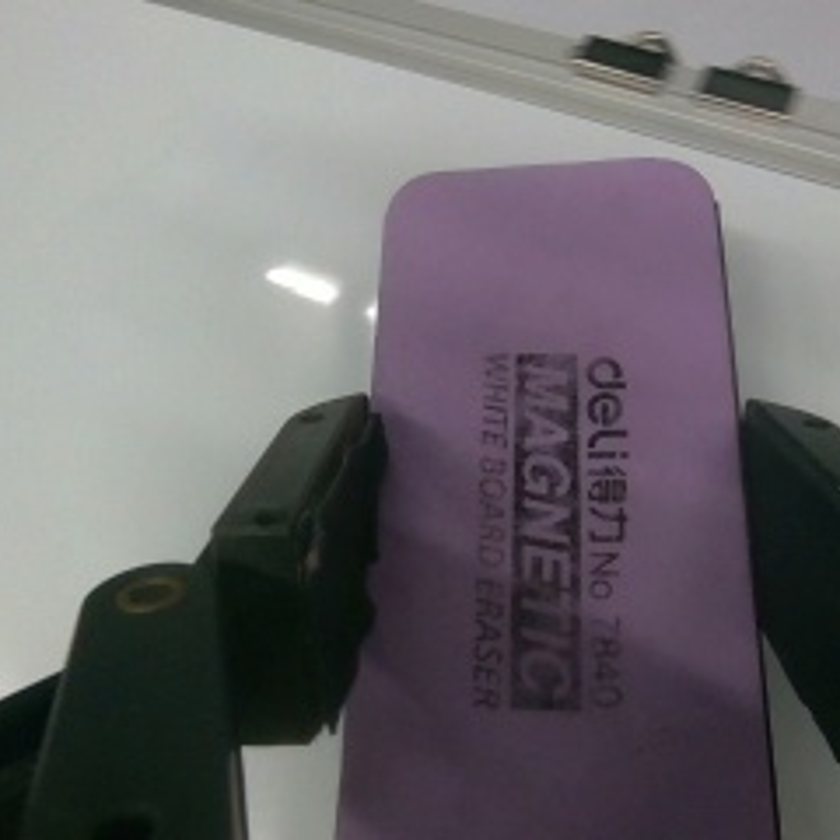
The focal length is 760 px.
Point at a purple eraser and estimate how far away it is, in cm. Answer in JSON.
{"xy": [554, 708], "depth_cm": 8.0}
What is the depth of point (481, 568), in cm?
8.5
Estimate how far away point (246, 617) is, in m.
0.07
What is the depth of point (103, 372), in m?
0.15
